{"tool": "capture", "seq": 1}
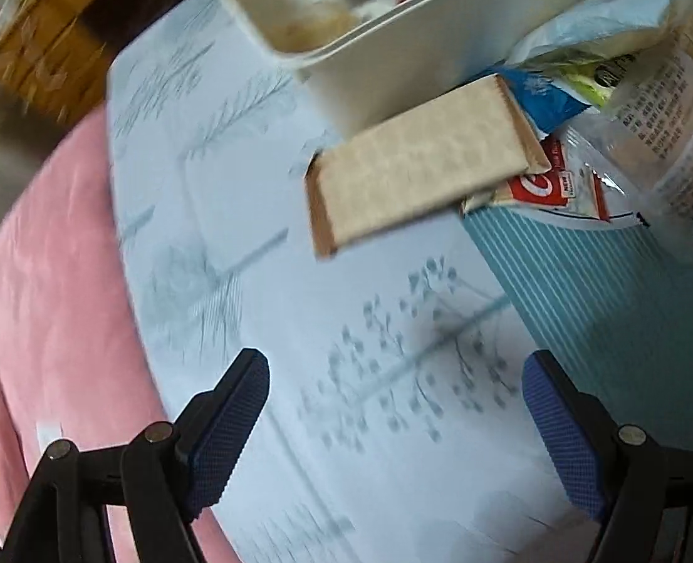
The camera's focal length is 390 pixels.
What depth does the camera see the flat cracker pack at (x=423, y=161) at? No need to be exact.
As far as I can tell, the flat cracker pack at (x=423, y=161) is 188 millimeters from the camera.
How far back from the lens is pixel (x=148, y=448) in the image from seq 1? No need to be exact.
The distance between the lens and pixel (x=148, y=448) in the image from seq 1 is 72 millimeters.
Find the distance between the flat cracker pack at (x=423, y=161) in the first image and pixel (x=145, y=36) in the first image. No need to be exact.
Measured point to point, the flat cracker pack at (x=423, y=161) in the first image and pixel (x=145, y=36) in the first image are 415 millimeters apart.
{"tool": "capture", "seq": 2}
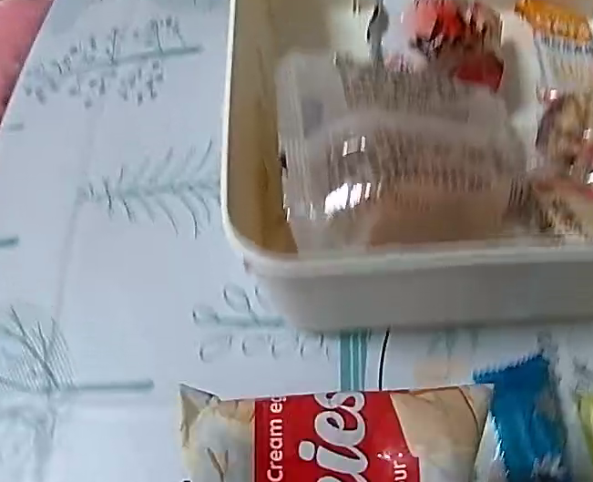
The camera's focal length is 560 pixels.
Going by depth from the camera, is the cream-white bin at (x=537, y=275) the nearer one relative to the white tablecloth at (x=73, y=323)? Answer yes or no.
Yes
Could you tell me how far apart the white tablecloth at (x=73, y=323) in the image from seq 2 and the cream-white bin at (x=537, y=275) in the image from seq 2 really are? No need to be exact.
The distance separating the white tablecloth at (x=73, y=323) in the image from seq 2 and the cream-white bin at (x=537, y=275) in the image from seq 2 is roughly 205 millimeters.
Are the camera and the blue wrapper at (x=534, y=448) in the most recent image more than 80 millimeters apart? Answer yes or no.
Yes
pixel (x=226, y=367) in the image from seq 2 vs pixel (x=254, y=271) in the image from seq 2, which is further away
Of pixel (x=226, y=367) in the image from seq 2 and pixel (x=254, y=271) in the image from seq 2, the camera is farther from pixel (x=226, y=367) in the image from seq 2.
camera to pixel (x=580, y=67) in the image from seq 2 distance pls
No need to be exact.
The distance from the camera to pixel (x=580, y=67) in the image from seq 2 comes out to 297 millimeters.
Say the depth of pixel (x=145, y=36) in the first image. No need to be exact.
The distance from the camera to pixel (x=145, y=36) in the first image comes out to 359 millimeters.
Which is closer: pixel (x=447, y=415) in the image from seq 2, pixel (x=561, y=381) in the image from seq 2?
Looking at pixel (x=447, y=415) in the image from seq 2 and pixel (x=561, y=381) in the image from seq 2, the camera sits closer to pixel (x=447, y=415) in the image from seq 2.
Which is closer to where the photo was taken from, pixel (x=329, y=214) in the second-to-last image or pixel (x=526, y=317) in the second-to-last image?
From the camera's viewpoint, the closer of pixel (x=329, y=214) in the second-to-last image and pixel (x=526, y=317) in the second-to-last image is pixel (x=526, y=317) in the second-to-last image.
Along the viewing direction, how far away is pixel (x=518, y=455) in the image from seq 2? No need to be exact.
The z-distance from the camera to pixel (x=518, y=455) in the image from seq 2 is 198 millimeters.
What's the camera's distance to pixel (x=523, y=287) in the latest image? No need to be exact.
Pixel (x=523, y=287) in the latest image sits 191 millimeters from the camera.
